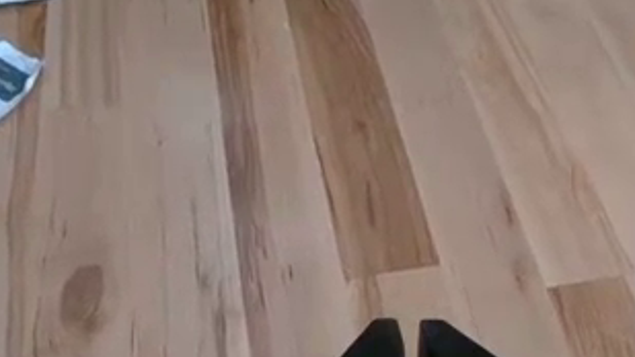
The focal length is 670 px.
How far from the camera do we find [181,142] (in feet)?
1.082

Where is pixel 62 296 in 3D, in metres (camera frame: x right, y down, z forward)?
(-0.105, 0.049, 0.278)

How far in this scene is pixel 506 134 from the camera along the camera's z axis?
33.9cm

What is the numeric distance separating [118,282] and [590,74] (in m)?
0.271

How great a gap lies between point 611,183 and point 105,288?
0.241 meters

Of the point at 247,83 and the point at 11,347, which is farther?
the point at 247,83

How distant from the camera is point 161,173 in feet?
1.044

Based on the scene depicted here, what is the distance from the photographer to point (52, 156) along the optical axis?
322 millimetres

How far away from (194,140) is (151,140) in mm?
21

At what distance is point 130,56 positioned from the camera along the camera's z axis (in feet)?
1.192

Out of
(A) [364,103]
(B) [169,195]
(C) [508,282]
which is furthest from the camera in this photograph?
(A) [364,103]

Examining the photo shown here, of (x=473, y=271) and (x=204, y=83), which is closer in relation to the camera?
(x=473, y=271)

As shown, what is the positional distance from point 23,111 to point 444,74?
0.711ft

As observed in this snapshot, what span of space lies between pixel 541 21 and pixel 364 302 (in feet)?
0.707

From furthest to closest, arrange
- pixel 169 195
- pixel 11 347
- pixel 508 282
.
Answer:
1. pixel 169 195
2. pixel 508 282
3. pixel 11 347

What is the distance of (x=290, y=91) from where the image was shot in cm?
35.2

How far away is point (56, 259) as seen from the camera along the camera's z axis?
0.947ft

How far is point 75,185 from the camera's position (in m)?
0.313

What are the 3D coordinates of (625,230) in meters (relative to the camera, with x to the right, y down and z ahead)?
(0.146, 0.025, 0.305)

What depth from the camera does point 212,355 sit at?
264 mm

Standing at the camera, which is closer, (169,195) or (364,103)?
(169,195)

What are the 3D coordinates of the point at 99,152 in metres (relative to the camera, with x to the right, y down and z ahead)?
(-0.103, -0.012, 0.324)

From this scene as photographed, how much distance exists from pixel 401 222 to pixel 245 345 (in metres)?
0.091
